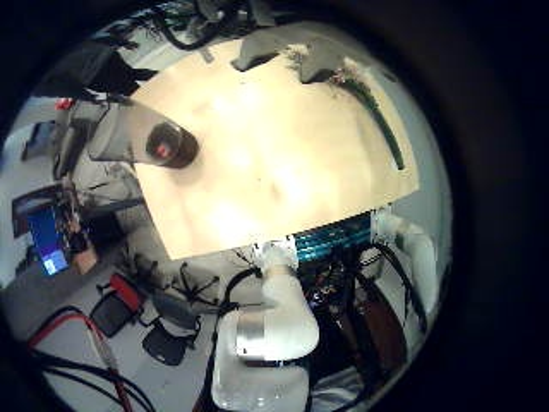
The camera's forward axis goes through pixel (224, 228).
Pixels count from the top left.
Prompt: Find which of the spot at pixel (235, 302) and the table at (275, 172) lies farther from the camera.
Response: the spot at pixel (235, 302)

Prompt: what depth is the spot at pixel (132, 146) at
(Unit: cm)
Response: 16.1 cm

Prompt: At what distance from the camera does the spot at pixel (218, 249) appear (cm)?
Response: 41.6 cm

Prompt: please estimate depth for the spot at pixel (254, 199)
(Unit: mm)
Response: 340 mm

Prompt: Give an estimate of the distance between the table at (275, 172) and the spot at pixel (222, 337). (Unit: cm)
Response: 37.9 cm

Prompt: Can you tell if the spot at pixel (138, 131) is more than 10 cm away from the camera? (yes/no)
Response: yes

